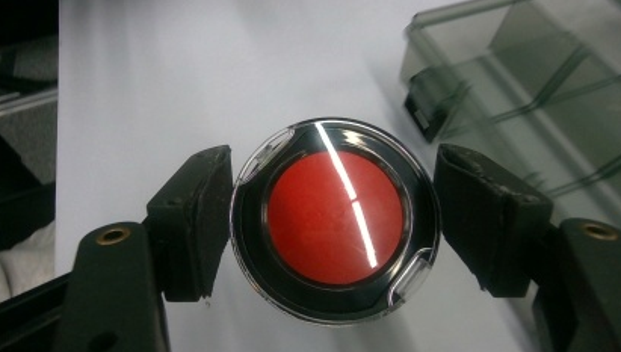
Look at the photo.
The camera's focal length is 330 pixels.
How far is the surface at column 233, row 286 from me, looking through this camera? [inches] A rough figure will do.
Roughly 6 inches
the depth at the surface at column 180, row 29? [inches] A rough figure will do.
Roughly 9 inches
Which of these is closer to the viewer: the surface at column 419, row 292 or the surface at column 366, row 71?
The surface at column 419, row 292
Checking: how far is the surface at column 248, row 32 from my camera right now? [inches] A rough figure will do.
Roughly 9 inches
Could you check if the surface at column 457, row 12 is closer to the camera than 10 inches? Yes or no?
Yes
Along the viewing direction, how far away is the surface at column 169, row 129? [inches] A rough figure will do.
Roughly 7 inches
